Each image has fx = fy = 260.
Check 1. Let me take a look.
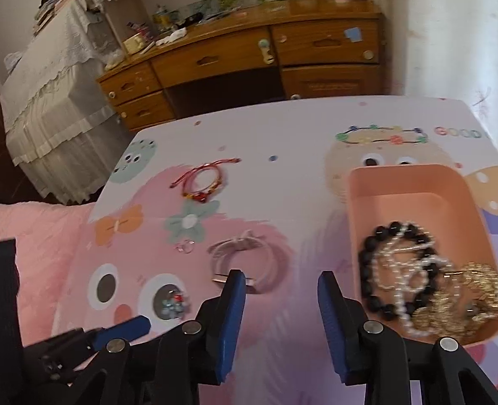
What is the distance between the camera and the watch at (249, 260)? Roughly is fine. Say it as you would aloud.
twenty-seven centimetres
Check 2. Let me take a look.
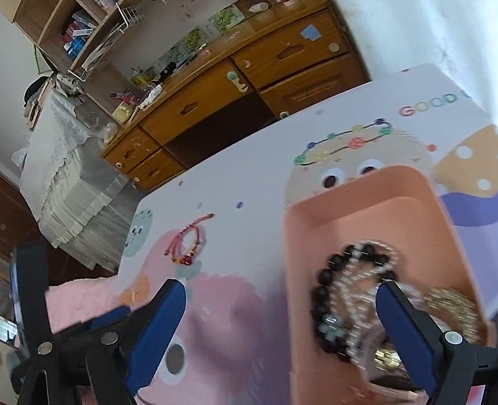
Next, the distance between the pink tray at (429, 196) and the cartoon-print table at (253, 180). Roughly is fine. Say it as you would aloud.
twenty-five centimetres
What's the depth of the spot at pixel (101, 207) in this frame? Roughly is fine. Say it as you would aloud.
one hundred thirty-eight centimetres
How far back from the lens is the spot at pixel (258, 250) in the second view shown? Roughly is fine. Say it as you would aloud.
thirty centimetres
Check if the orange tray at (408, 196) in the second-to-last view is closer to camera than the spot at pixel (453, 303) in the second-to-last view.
no
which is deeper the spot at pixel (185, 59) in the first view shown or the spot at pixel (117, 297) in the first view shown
the spot at pixel (185, 59) in the first view shown
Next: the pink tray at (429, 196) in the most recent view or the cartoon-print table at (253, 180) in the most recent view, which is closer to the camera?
the pink tray
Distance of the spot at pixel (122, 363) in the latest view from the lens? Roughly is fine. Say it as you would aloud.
six centimetres
